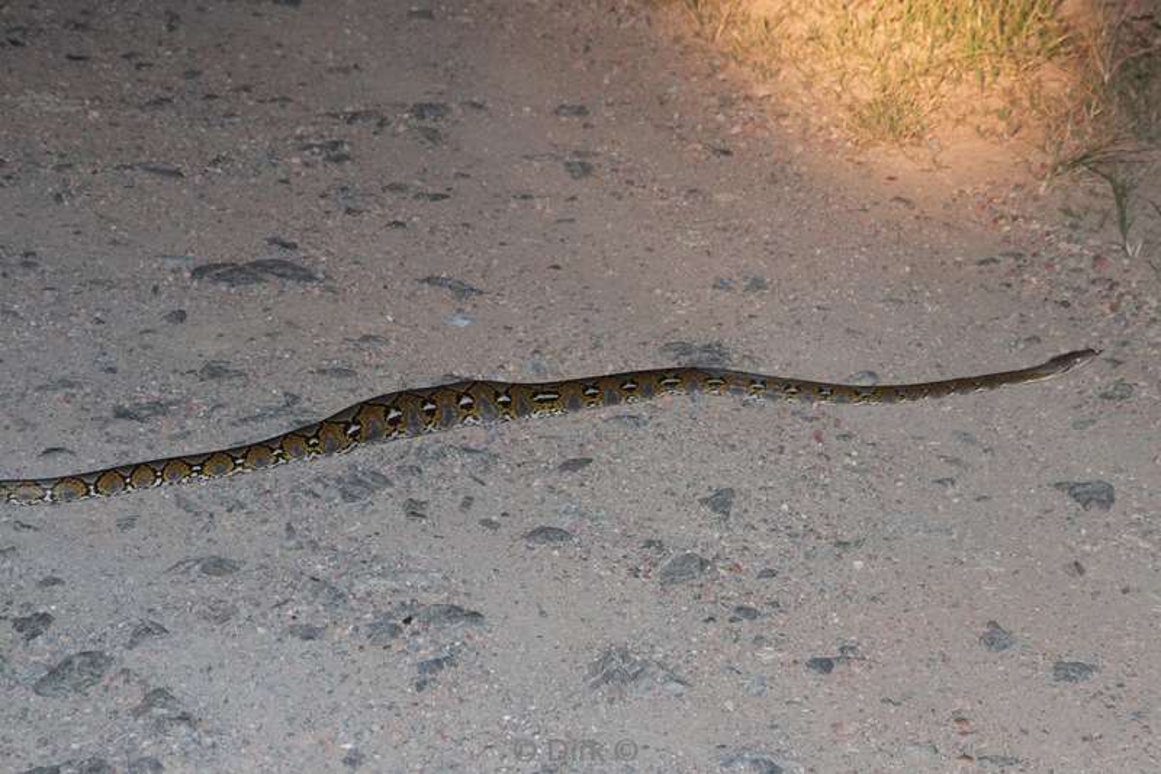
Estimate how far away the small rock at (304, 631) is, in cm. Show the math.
Opposite edges: (288, 632), (325, 632)
Physical size ~ 13.8 cm
Apparent size = 325 - 288 = 37 px
Focal length ~ 1370 px
Distance = focal length * physical size / apparent size = 1370 * 13.8 / 37 = 511.0 cm
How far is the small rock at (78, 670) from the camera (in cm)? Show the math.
Opposite edges: (34, 690), (112, 657)
Physical size ~ 29.0 cm
Apparent size = sqrt((112 - 34)**2 + (690 - 657)**2) = 85 px
Distance = focal length * physical size / apparent size = 1370 * 29.0 / 85 = 467.4 cm
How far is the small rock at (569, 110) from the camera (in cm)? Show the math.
Opposite edges: (554, 110), (589, 111)
Physical size ~ 24.6 cm
Apparent size = sqrt((589 - 554)**2 + (111 - 110)**2) = 35 px
Distance = focal length * physical size / apparent size = 1370 * 24.6 / 35 = 962.9 cm
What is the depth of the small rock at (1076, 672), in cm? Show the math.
Opposite edges: (1052, 669), (1095, 670)
Physical size ~ 16.4 cm
Apparent size = sqrt((1095 - 1052)**2 + (670 - 669)**2) = 43 px
Distance = focal length * physical size / apparent size = 1370 * 16.4 / 43 = 522.5 cm
